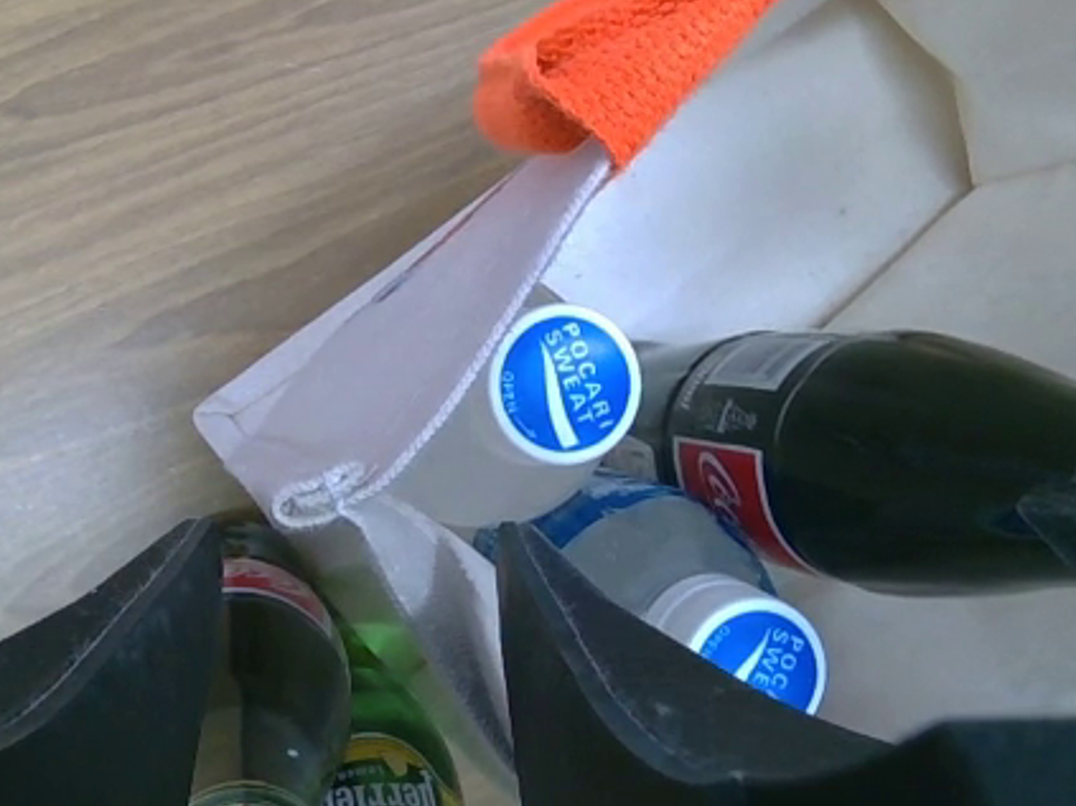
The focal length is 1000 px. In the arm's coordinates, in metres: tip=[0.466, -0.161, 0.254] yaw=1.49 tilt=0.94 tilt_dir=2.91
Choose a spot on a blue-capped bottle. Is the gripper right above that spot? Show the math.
Blue-capped bottle: at (655, 550)
Where the gripper would land: (355, 541)
Error right in the image ~ 0.073 m
Error up in the image ~ -0.007 m
Image right, in the arm's axes = (cos(yaw), sin(yaw)) = (cos(1.49), sin(1.49)) = (0.081, 0.997)
Image up, in the arm's axes = (-sin(yaw), cos(yaw)) = (-0.997, 0.081)
Move = error right * image right + error up * image up = 0.073 * (0.081, 0.997) + (-0.007) * (-0.997, 0.081) = (0.013, 0.072) m
Goal = tip + move = (0.466, -0.161) + (0.013, 0.072) = (0.479, -0.089) m
Distance to move = sqrt(0.013**2 + 0.072**2) = 0.073 m
Lined up (within 0.02 m)? 0.073 >= 0.02, so no
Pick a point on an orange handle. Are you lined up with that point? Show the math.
Orange handle: at (604, 62)
Where the gripper would land: (355, 541)
Error right in the image ~ 0.029 m
Error up in the image ~ 0.064 m
Image right, in the arm's axes = (cos(yaw), sin(yaw)) = (cos(1.49), sin(1.49)) = (0.081, 0.997)
Image up, in the arm's axes = (-sin(yaw), cos(yaw)) = (-0.997, 0.081)
Move = error right * image right + error up * image up = 0.029 * (0.081, 0.997) + 0.064 * (-0.997, 0.081) = (-0.061, 0.034) m
Goal = tip + move = (0.466, -0.161) + (-0.061, 0.034) = (0.405, -0.127) m
Distance to move = sqrt((-0.061)**2 + 0.034**2) = 0.070 m
Lined up (within 0.02 m)? 0.070 >= 0.02, so no
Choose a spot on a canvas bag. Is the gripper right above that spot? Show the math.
Canvas bag: at (919, 113)
Where the gripper would land: (355, 541)
Error right in the image ~ 0.272 m
Error up in the image ~ 0.157 m
Image right, in the arm's axes = (cos(yaw), sin(yaw)) = (cos(1.49), sin(1.49)) = (0.081, 0.997)
Image up, in the arm's axes = (-sin(yaw), cos(yaw)) = (-0.997, 0.081)
Move = error right * image right + error up * image up = 0.272 * (0.081, 0.997) + 0.157 * (-0.997, 0.081) = (-0.134, 0.284) m
Goal = tip + move = (0.466, -0.161) + (-0.134, 0.284) = (0.332, 0.123) m
Distance to move = sqrt((-0.134)**2 + 0.284**2) = 0.314 m
Lined up (within 0.02 m)? 0.314 >= 0.02, so no
